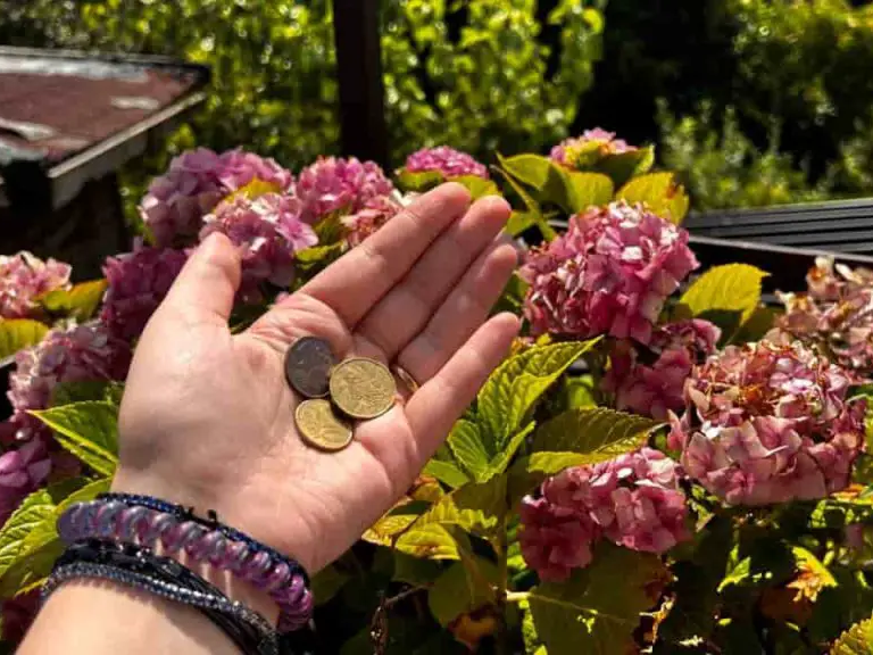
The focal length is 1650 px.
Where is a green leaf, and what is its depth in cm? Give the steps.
Location: (523, 386)
Opposite edges: (483, 424), (598, 338)
Apparent size = sqrt((598 - 483)**2 + (424 - 338)**2) = 144 px
Real size ~ 10.7 cm
Depth = focal length * real size / apparent size = 1650 * 10.7 / 144 = 122.6 cm
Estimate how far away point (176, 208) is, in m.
1.43
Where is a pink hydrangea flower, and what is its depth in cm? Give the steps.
Location: (768, 425)
Opposite edges: (671, 423), (862, 428)
Apparent size = sqrt((862 - 671)**2 + (428 - 423)**2) = 191 px
Real size ~ 13.2 cm
Depth = focal length * real size / apparent size = 1650 * 13.2 / 191 = 114.0 cm
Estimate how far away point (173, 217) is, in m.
1.44
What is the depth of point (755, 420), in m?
1.13
